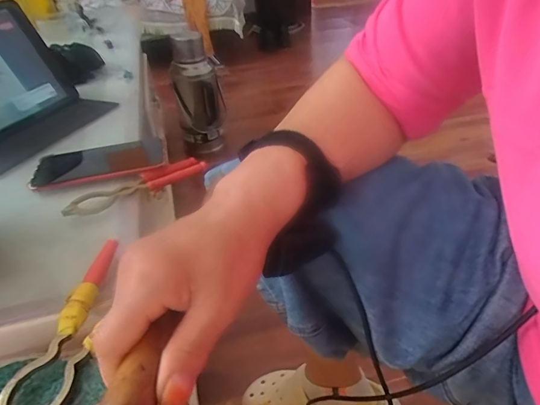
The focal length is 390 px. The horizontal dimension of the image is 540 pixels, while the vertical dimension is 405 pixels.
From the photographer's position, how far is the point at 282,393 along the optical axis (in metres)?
0.647

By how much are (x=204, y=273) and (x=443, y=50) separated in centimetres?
22.6

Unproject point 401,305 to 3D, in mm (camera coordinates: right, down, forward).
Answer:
(118, 93, 356)

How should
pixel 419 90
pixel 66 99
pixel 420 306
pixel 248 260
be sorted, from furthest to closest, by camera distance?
pixel 66 99 > pixel 420 306 > pixel 419 90 > pixel 248 260

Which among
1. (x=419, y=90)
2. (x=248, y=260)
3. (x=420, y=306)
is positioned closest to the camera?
(x=248, y=260)

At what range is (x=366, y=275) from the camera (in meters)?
0.349

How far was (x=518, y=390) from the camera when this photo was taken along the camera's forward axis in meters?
0.337

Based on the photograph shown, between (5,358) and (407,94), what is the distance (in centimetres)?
40.5

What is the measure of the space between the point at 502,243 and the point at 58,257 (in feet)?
1.355

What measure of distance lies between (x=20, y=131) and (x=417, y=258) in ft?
1.981

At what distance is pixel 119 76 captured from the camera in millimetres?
842

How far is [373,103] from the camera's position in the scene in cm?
33.2

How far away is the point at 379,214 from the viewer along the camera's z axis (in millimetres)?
350

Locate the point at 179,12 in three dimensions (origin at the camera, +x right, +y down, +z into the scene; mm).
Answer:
(-561, -1184, 2457)

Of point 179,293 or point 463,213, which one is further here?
point 463,213

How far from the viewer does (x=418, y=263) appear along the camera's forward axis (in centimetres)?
35.0

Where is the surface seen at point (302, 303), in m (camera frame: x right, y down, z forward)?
(0.030, 0.092, 0.358)

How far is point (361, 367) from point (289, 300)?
0.271 metres

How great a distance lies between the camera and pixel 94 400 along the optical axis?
10.51 inches

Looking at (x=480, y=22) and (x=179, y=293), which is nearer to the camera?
(x=179, y=293)

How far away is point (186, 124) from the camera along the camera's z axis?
1475mm

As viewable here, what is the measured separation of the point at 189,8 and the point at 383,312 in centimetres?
216.4

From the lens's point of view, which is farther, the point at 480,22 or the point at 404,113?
the point at 404,113
